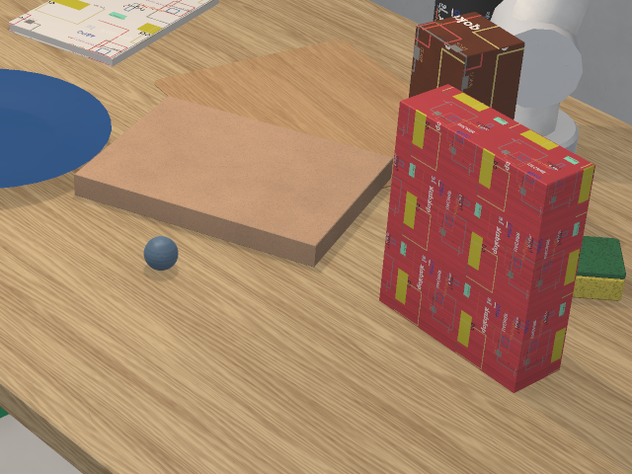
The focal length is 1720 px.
Looking through the camera, the box seen at (484, 234) is about 4.7 feet away.
Between the point at (98, 88) and the ball seen at (161, 253), the one lying at greater depth is the point at (98, 88).
Between the point at (98, 88) and the ball seen at (161, 253), the distance is 1.2 feet.
The point at (223, 355) sits 4.8 feet from the camera.
distance from the box seen at (484, 234) to the point at (159, 188) is roughly 1.2 feet
For the point at (443, 102) versus the point at (118, 32), the deeper object is the point at (118, 32).
Weighing the point at (261, 121) against the point at (475, 266) for camera distance, the nearer is the point at (475, 266).
